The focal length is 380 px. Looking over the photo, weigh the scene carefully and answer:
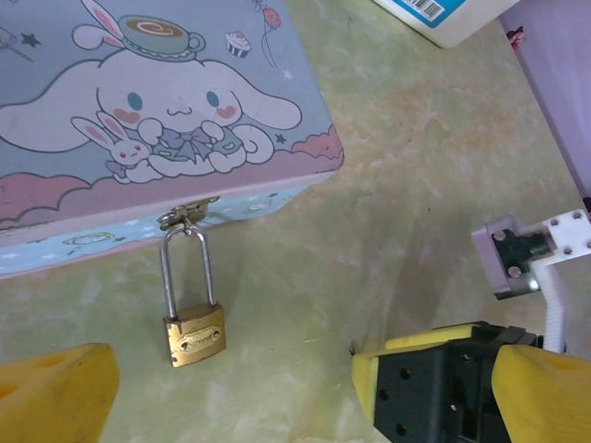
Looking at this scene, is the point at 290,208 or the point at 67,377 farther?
the point at 290,208

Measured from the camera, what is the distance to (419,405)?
0.590 feet

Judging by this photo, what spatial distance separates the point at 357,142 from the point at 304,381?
20.1cm

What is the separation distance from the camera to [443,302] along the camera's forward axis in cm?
31.9

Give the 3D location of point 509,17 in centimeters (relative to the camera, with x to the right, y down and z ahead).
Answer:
(37.2, -35.4, 64.8)

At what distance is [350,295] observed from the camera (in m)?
0.27

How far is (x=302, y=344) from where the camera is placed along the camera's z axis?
0.788ft

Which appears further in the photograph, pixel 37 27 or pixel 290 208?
pixel 290 208

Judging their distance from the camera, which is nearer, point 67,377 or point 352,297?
point 67,377

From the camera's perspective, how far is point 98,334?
0.19 m

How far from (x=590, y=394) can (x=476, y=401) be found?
119 millimetres

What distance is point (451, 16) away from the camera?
0.42 metres

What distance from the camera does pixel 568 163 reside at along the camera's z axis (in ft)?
1.93

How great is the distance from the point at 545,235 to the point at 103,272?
0.719 ft

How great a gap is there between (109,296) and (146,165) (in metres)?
0.08

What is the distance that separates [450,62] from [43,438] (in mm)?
524

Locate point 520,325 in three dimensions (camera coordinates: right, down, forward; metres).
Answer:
(0.219, 0.101, 0.363)

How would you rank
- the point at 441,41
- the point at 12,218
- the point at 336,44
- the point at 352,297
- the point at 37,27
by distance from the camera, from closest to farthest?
the point at 12,218 < the point at 37,27 < the point at 352,297 < the point at 336,44 < the point at 441,41

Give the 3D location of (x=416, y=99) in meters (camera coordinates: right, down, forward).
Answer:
(0.128, -0.130, 0.400)

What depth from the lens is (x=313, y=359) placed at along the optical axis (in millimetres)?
240

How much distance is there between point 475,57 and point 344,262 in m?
0.40

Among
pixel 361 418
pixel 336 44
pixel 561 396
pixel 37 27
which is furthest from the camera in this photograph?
pixel 336 44

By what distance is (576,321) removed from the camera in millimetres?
419
